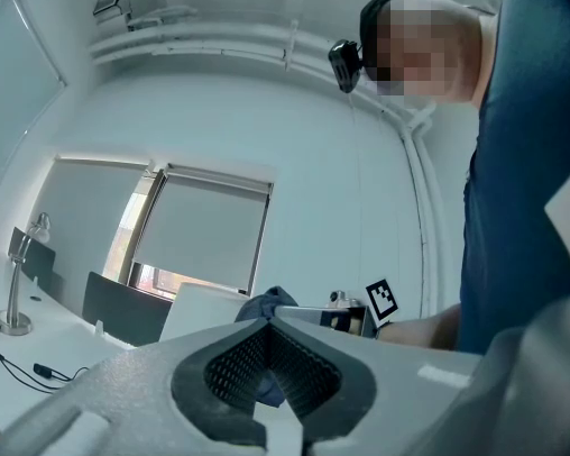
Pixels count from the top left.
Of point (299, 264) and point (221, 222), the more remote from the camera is point (221, 222).
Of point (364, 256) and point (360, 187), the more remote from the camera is point (360, 187).
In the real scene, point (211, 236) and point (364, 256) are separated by 86.4cm, point to point.
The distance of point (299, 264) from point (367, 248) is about 41.1cm.
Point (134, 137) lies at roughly 83.6cm from the camera.
